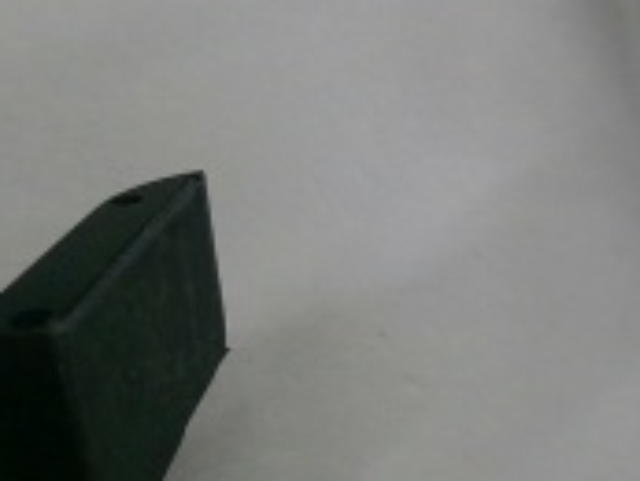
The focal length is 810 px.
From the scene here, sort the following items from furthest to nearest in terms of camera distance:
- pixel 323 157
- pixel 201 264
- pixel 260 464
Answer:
pixel 323 157
pixel 260 464
pixel 201 264

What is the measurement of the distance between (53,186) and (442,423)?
0.075 metres

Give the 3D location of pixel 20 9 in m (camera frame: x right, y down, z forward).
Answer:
(-0.053, -0.042, 0.155)

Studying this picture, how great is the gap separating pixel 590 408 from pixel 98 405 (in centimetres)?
9.3

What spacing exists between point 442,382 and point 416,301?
0.050 feet

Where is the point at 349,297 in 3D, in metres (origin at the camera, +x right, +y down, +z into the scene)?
(0.005, 0.010, 0.140)

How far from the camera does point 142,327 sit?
85mm

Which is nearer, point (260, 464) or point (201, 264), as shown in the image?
point (201, 264)

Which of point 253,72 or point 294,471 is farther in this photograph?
point 253,72

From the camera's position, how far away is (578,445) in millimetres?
134

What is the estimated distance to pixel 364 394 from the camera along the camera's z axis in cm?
13.2

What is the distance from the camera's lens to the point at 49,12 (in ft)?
0.513

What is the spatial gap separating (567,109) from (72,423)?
0.426 ft

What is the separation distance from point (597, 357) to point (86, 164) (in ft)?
0.315

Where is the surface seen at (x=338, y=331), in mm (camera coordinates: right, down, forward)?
(4, 15, 137)

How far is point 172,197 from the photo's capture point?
0.094m

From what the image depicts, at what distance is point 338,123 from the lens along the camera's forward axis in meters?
0.157

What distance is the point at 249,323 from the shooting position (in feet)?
0.442

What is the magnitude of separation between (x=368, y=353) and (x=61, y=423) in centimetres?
6.9

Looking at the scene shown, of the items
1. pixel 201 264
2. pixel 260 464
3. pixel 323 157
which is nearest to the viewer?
pixel 201 264

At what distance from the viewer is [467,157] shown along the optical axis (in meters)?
0.159

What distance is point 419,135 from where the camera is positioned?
0.159 meters
